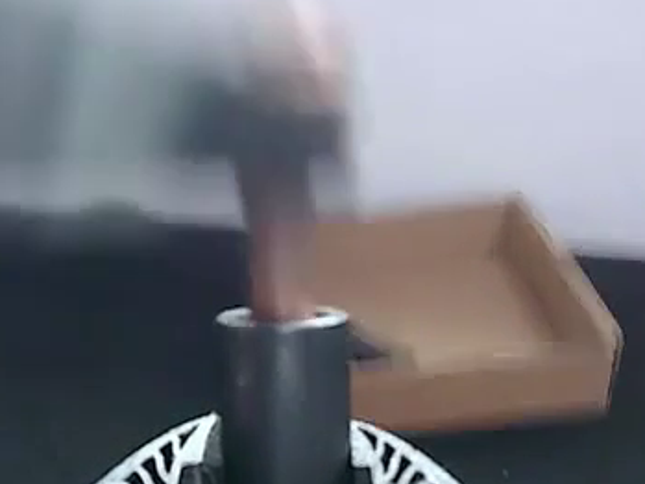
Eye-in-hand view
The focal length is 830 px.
1. camera to the point at column 170, row 407 distance pls
Tell me briefly.
The depth is 41.3 centimeters.
2. How far away from the viewer does the point at column 627, row 366 sit? Tell me briefly.
41.0 centimeters.
3. camera to the point at column 498, row 481 distance pls
Tell me briefly.
It's roughly 35.0 centimeters from the lens.
4. Tell me: the point at column 446, row 342 or the point at column 472, row 425, which is nearer the camera? Tell me briefly.
The point at column 472, row 425 is closest.
5. What's the camera's distance to the point at column 346, row 34? Tell me briefly.
48.0 centimeters or so.
